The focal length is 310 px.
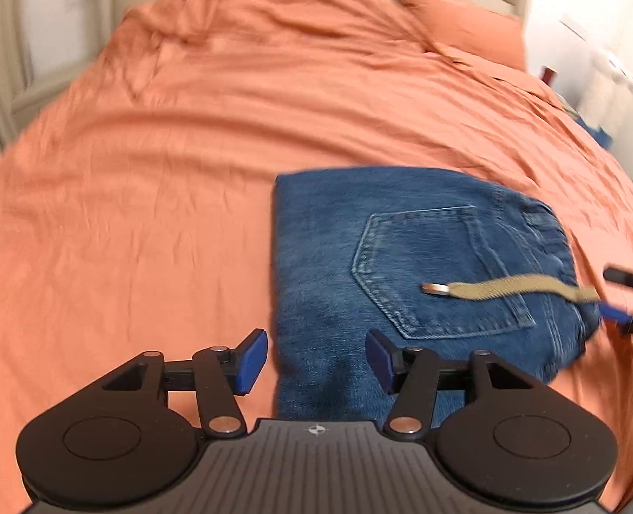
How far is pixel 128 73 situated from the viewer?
1.558 feet

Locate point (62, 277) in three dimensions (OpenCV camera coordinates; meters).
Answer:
(-0.226, 0.017, 0.204)

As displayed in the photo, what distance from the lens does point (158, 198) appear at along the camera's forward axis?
0.267 metres

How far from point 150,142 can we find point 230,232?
0.574 feet

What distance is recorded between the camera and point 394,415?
64 millimetres

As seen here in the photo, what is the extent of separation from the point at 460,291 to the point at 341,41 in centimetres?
72.7

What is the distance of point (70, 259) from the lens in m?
0.215

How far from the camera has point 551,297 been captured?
0.204m

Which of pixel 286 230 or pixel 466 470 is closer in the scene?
pixel 466 470

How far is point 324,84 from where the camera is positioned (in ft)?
1.541

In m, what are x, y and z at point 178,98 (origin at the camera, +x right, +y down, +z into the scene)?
(-0.213, -0.246, 0.394)

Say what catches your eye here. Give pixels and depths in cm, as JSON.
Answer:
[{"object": "orange bedsheet", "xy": [149, 192], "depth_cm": 26.8}, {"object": "tan drawstring", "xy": [512, 286], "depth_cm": 21.0}]

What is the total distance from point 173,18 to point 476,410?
988 mm

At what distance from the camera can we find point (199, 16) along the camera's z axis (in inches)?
23.48

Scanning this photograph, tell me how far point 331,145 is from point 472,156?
8.16 inches

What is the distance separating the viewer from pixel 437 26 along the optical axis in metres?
0.786

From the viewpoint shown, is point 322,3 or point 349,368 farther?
point 322,3

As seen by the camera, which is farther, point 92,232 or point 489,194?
point 489,194
